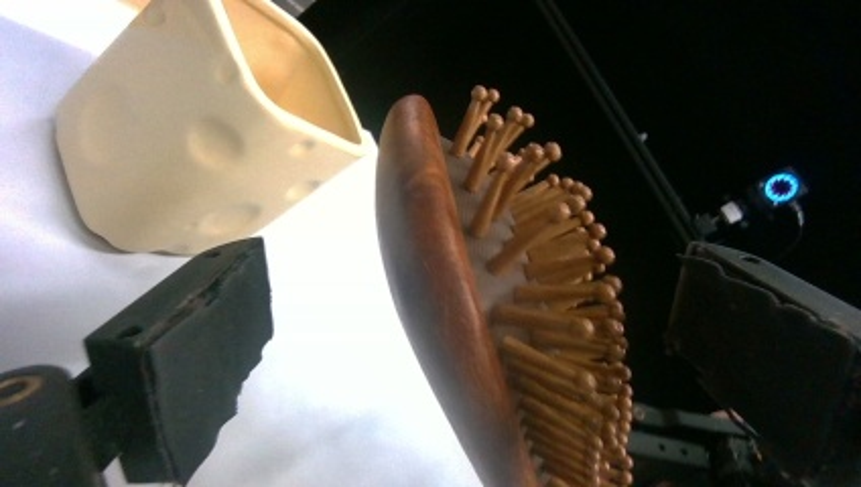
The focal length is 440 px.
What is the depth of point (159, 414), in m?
0.061
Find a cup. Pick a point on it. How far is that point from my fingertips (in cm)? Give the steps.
Where the fingertips would meet: at (468, 273), depth ≈ 11.4 cm
Cup: at (191, 130), depth ≈ 16.3 cm
Ahead = object depth − fingertip depth = 16.3 − 11.4 = 4.9 cm
Right of the fingertips ≈ -9.8 cm
Down from the fingertips ≈ -5.0 cm
Straight-line distance = √(ahead² + right² + down²) = √(4.9² + (-9.8)² + (-5.0)²) = 12.0 cm
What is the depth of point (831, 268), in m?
0.945
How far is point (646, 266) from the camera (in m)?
1.076
